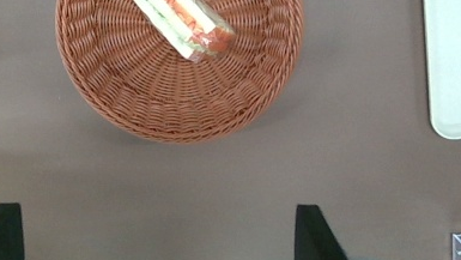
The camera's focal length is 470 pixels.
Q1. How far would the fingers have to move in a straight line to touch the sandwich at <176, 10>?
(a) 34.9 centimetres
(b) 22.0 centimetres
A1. a

